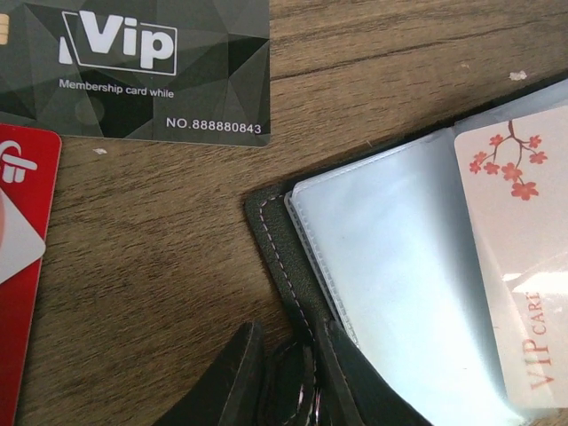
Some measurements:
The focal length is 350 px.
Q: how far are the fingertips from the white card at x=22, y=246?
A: approx. 0.072 m
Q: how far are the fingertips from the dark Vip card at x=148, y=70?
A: approx. 0.086 m
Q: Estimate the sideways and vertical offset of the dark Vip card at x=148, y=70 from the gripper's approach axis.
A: left by 0.040 m / up by 0.068 m
